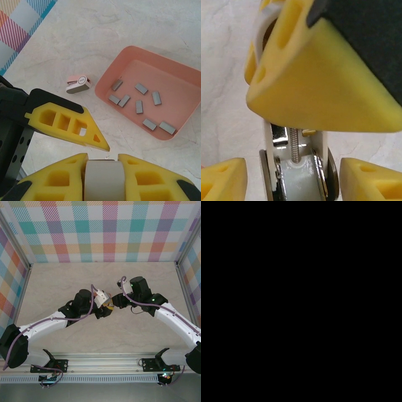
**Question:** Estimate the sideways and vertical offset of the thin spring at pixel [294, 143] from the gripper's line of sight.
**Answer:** Right 0.000 metres, then up 0.020 metres.

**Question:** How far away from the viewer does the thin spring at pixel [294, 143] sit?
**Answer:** 0.078 metres.

